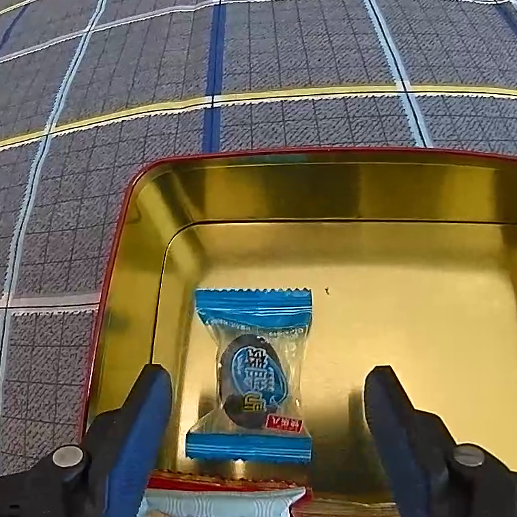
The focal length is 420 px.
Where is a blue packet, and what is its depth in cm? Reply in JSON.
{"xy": [260, 328], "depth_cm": 14.4}
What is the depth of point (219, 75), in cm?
22.0
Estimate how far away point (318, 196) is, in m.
0.155
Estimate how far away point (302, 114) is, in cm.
20.2
